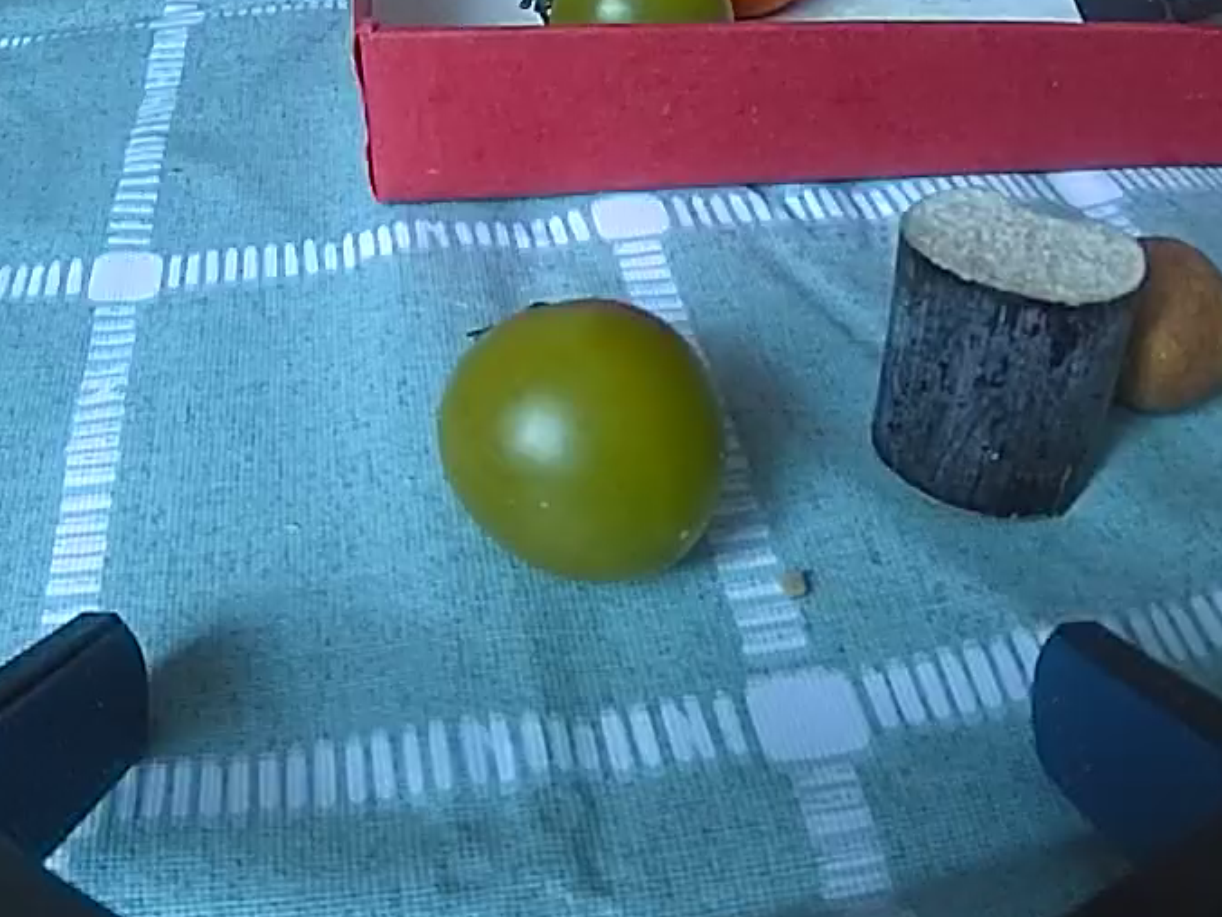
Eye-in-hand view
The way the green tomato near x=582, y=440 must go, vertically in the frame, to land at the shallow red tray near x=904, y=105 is up.
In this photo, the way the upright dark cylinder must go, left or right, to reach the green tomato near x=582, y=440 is left.
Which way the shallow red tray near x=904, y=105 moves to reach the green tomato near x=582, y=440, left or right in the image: left.
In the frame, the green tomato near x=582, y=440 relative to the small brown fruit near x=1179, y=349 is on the left.
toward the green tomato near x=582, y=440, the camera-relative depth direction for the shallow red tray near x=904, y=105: closer
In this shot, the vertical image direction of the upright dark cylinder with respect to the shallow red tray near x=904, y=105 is down.
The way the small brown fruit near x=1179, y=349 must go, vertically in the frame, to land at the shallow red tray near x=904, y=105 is up.
